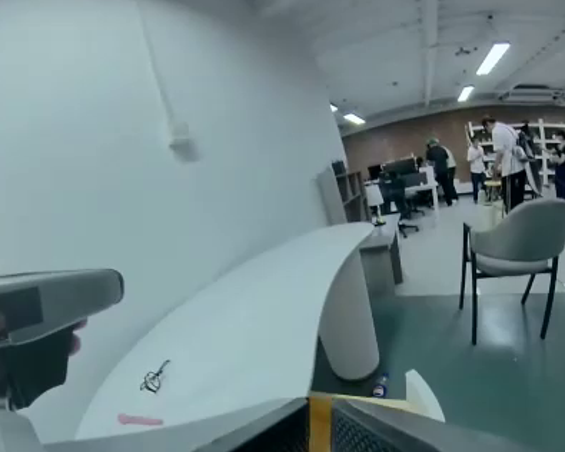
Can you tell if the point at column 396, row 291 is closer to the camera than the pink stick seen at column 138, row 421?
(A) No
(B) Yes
A
